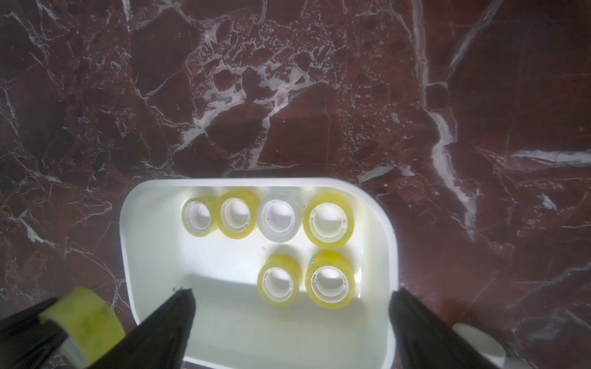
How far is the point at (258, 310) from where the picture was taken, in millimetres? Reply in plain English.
The estimated depth of the point at (258, 310) from the camera is 238 millimetres.
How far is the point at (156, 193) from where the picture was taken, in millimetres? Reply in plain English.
The estimated depth of the point at (156, 193) from the camera is 202 millimetres.
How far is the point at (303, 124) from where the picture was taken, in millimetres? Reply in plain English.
The estimated depth of the point at (303, 124) from the camera is 210 millimetres.
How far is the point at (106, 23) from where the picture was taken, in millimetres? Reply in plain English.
The estimated depth of the point at (106, 23) from the camera is 254 millimetres.
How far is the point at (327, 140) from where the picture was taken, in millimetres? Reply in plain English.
The estimated depth of the point at (327, 140) from the camera is 206 millimetres.
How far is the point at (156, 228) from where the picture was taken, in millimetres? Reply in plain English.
The estimated depth of the point at (156, 228) from the camera is 224 millimetres.
